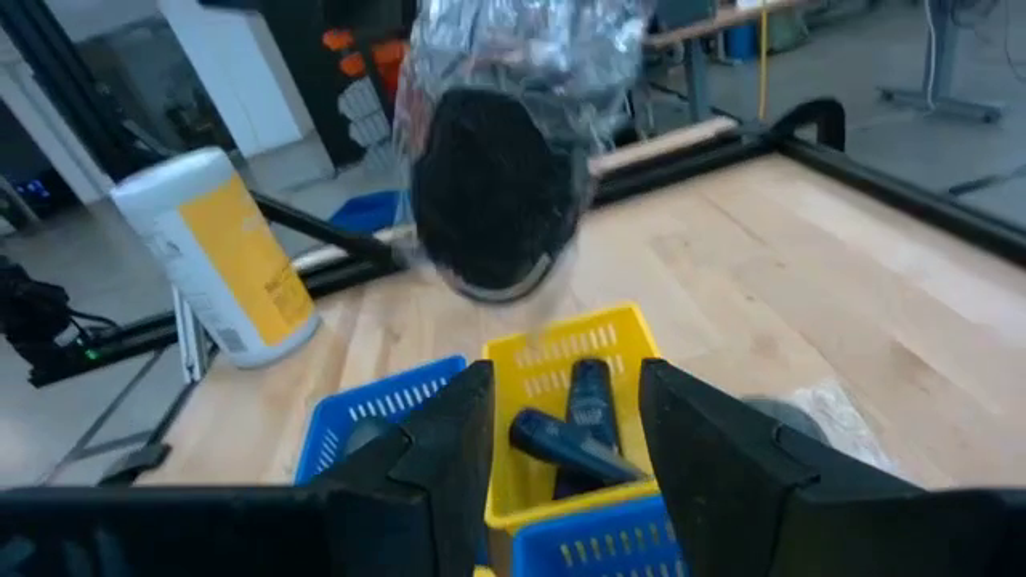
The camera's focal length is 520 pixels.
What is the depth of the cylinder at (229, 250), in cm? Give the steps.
True size ≈ 10.3 cm
Edges: (176, 286), (267, 226)
Size in pixels = √((267 - 176)² + (286 - 226)²) = 109 px
Distance from the camera = focal length × true size / size in pixels = 520 × 10.3 / 109 = 49.1 cm
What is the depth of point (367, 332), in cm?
55.5
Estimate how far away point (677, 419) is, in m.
0.09
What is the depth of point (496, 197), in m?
0.18
